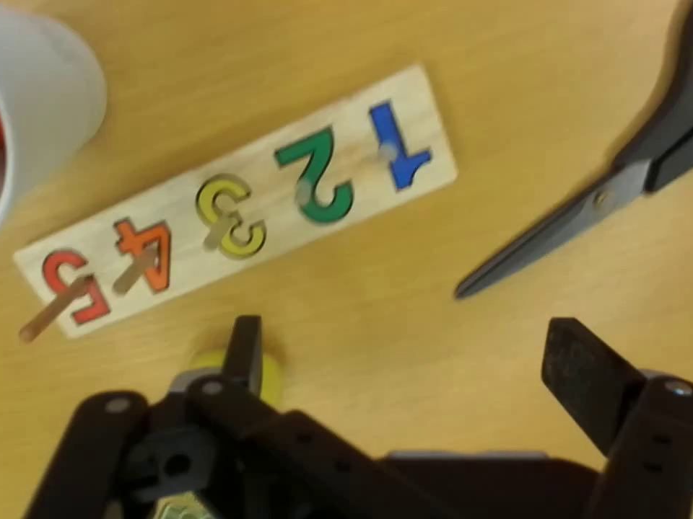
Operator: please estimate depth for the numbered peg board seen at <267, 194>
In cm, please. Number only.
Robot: 24.7
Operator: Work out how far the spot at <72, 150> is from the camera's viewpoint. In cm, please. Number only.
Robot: 20.4
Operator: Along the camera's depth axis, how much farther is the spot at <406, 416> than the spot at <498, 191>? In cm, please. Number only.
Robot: 5.3
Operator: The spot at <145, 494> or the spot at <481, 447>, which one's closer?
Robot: spot at <145, 494>
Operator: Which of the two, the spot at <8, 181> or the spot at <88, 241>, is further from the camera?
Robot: spot at <88, 241>
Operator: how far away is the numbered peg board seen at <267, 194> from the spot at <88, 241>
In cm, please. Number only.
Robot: 9.2
